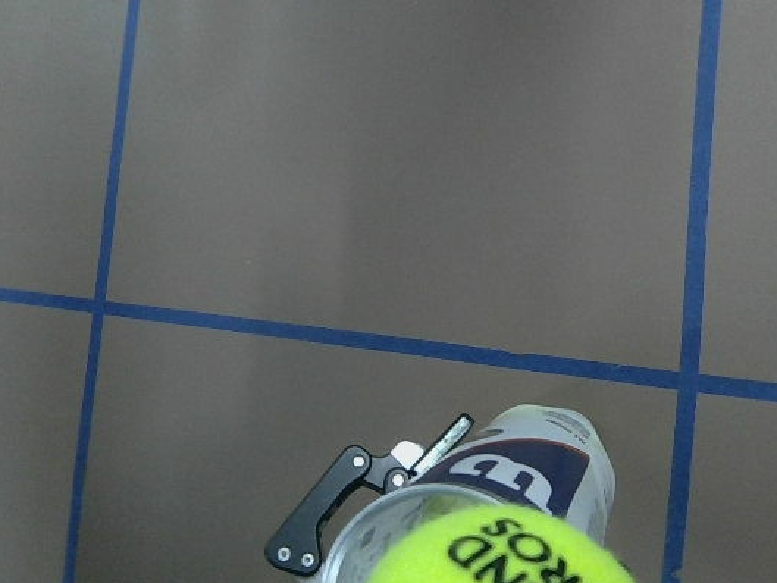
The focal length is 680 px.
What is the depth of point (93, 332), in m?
0.488
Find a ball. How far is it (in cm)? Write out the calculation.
Position in the image: (485, 563)
Edges: (378, 563), (620, 563)
Size in the image = 620 - 378 = 242 px
Actual size ≈ 4.2 cm
Depth = focal length * actual size / size in the image = 680 * 4.2 / 242 = 11.8 cm
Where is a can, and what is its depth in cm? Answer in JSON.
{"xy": [539, 457], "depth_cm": 24.7}
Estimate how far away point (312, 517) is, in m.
0.292
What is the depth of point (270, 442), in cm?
44.0
